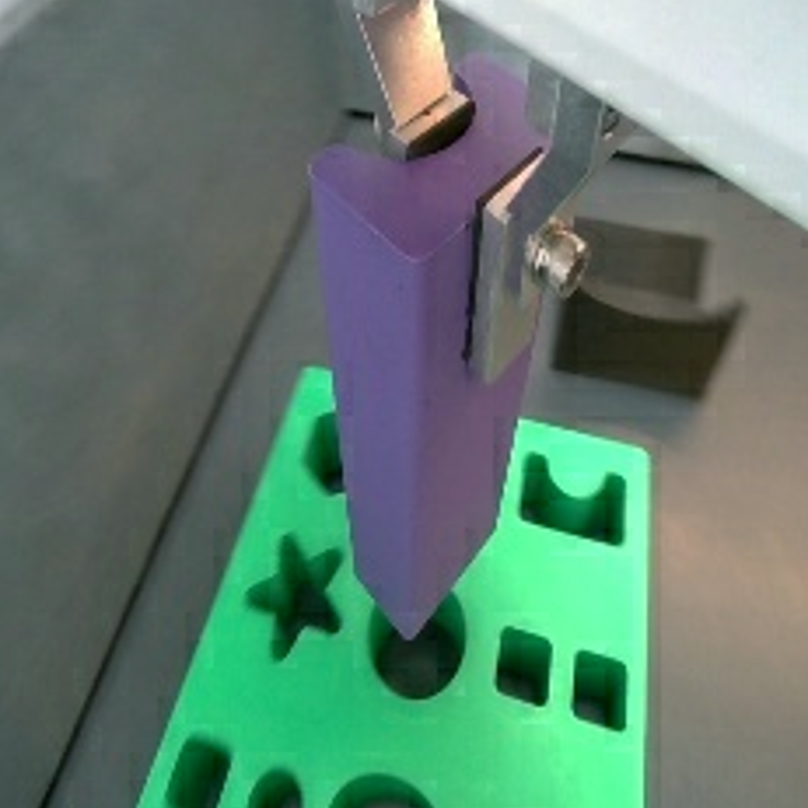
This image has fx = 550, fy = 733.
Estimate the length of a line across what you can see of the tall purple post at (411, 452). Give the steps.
Real size ~ 15.3 cm
Opposite edges: (402, 634), (426, 159)
Size in the image = sqrt((426 - 402)**2 + (634 - 159)**2) = 476 px
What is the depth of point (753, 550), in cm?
36.2
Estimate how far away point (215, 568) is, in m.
0.363
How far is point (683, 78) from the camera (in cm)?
6.9
